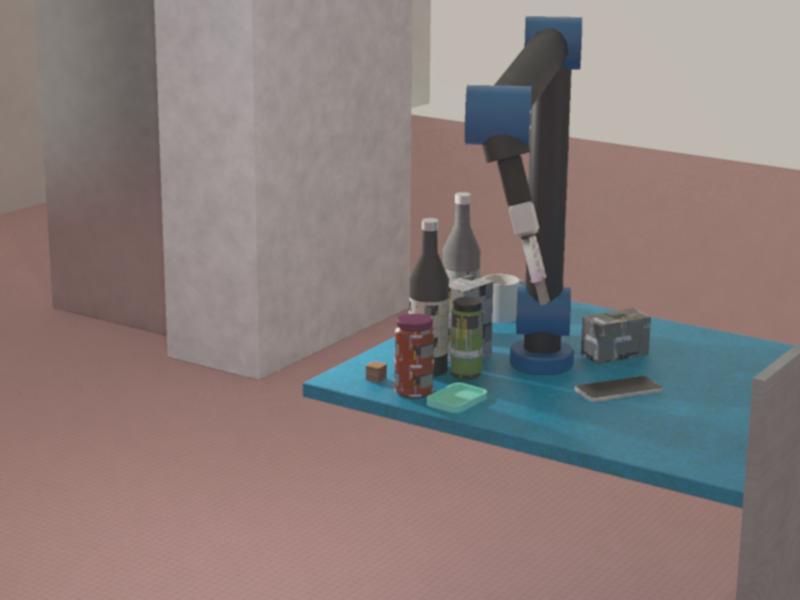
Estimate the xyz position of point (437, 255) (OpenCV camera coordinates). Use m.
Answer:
(0.071, -0.084, 3.230)

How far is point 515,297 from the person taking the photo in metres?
3.58

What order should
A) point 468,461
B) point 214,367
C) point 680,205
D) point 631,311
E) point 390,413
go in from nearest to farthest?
point 390,413 → point 631,311 → point 468,461 → point 214,367 → point 680,205

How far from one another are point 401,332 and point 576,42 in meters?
0.61

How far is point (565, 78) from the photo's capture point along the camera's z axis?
3.11 meters

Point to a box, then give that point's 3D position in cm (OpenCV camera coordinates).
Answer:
(615, 335), at (42.2, 7.0, 334.8)

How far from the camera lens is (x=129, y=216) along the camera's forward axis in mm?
5370

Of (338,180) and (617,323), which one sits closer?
(617,323)

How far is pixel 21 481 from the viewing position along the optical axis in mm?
4355

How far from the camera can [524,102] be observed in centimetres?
270.6

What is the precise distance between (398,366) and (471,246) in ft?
1.22

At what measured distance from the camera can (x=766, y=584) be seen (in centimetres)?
289.2

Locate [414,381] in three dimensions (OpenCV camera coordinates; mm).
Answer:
(27, 150, 3151)

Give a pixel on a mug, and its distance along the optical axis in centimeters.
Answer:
(504, 297), 356.5 centimeters

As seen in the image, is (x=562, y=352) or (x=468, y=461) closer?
(x=562, y=352)

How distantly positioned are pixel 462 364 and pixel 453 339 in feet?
0.17

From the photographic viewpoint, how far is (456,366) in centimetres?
325.0

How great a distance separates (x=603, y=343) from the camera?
10.955 ft

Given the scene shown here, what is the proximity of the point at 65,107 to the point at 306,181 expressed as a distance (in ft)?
2.90
